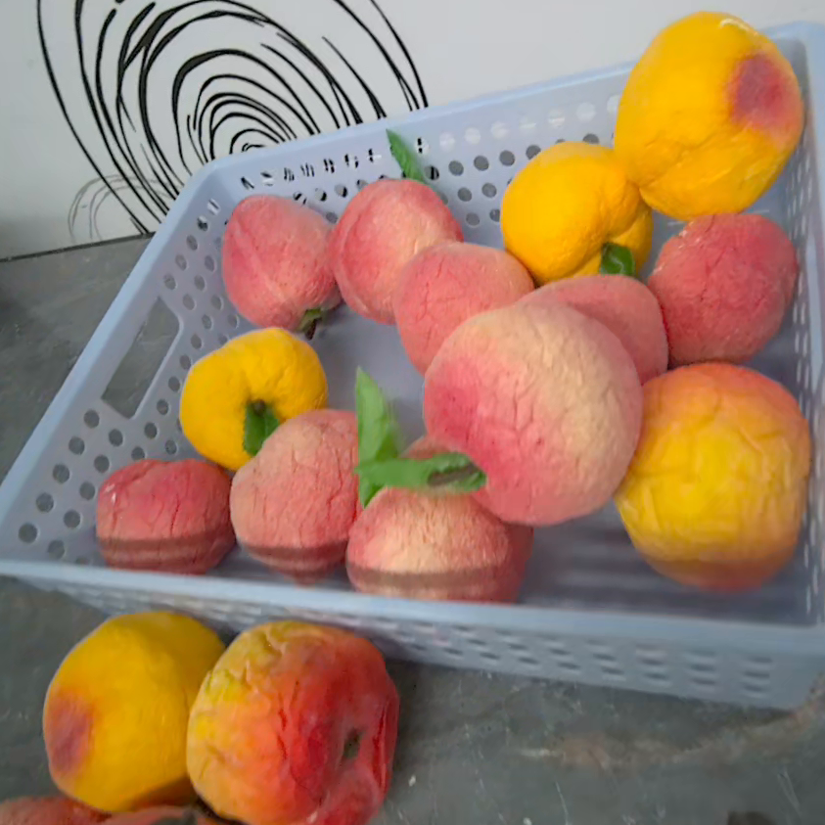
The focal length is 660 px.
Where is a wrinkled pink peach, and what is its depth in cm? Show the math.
Location: (397, 218)
Endpoints: (343, 296), (431, 189)
Span in the image = √((431 - 343)² + (296 - 189)²) = 139 px
Physical span ≈ 6.9 cm
Distance from the camera = focal length × physical span / span in the image = 660 × 6.9 / 139 = 32.8 cm
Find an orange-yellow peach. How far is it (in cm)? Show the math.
Location: (294, 711)
Endpoints: (192, 718), (391, 755)
Span in the image = √((391 - 192)² + (755 - 718)²) = 202 px
Physical span ≈ 6.9 cm
Distance from the camera = focal length × physical span / span in the image = 660 × 6.9 / 202 = 22.5 cm
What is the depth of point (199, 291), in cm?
38.9
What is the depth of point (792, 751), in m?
0.214
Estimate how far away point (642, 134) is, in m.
0.263
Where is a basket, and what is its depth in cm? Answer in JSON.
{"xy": [600, 622], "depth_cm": 17.2}
